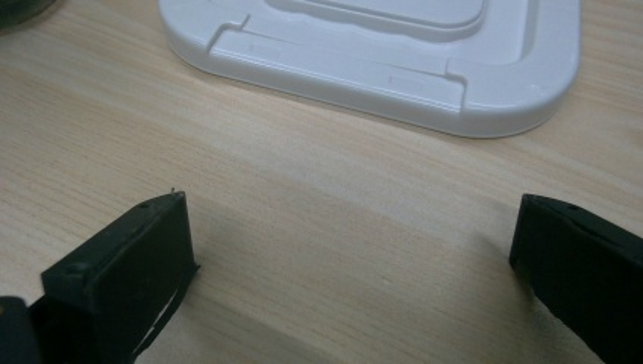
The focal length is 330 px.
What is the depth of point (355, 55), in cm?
12.6
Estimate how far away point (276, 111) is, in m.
0.12
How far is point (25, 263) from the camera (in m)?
0.10
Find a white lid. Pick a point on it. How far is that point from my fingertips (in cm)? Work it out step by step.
Where the fingertips would meet: at (347, 201), depth ≈ 11.2 cm
White lid: at (455, 97), depth ≈ 11.1 cm
Ahead = object depth - fingertip depth = 11.1 - 11.2 = -0.1 cm
Right of the fingertips ≈ 3.7 cm
Down from the fingertips ≈ -3.5 cm
Total distance = sqrt(ahead^2 + right^2 + down^2) = sqrt((-0.1)^2 + 3.7^2 + (-3.5)^2) = 5.1 cm
